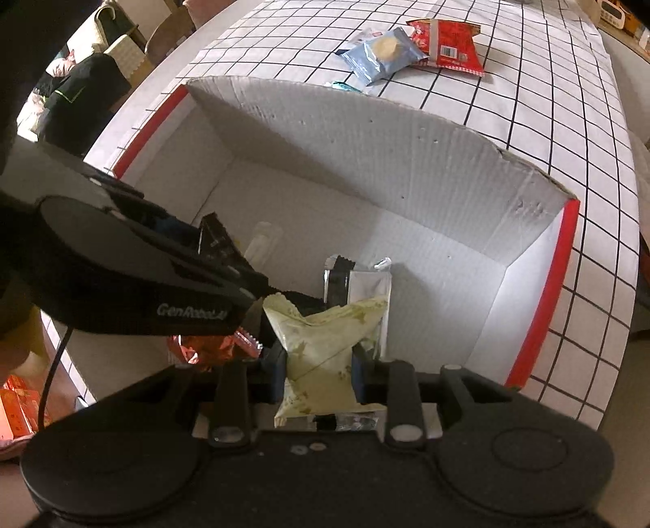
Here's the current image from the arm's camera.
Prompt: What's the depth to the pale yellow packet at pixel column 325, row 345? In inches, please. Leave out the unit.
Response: 5.0

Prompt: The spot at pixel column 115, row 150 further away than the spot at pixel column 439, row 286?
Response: yep

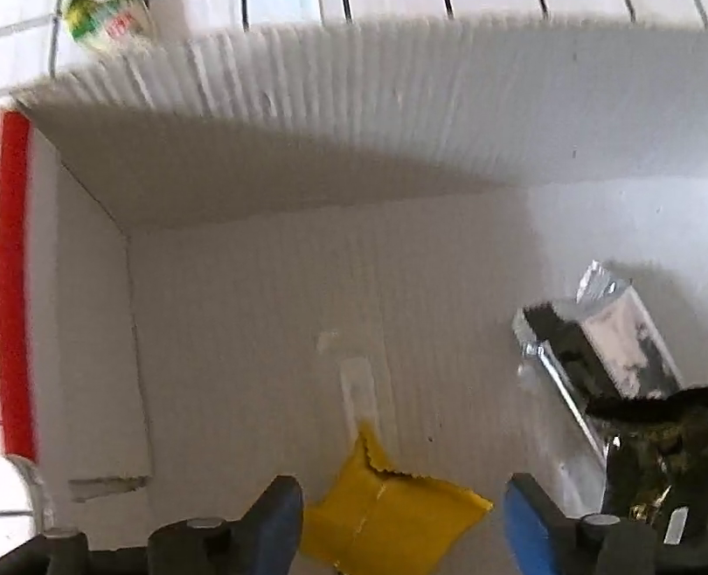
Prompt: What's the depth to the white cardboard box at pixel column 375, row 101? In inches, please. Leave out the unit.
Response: 7.6

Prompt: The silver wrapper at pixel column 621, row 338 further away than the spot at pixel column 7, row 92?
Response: nope

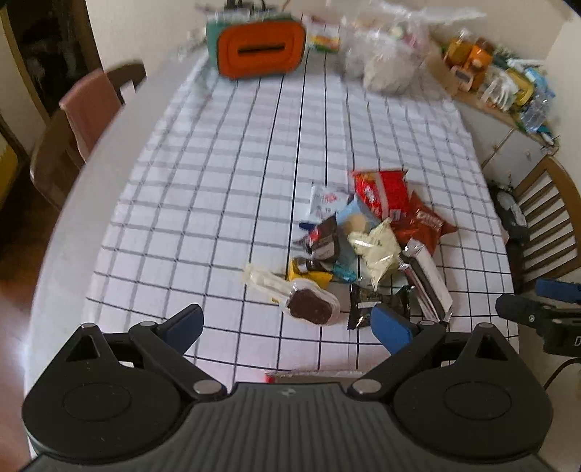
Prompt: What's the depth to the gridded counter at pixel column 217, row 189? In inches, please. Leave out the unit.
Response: 14.8

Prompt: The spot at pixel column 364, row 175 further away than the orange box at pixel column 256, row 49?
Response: nope

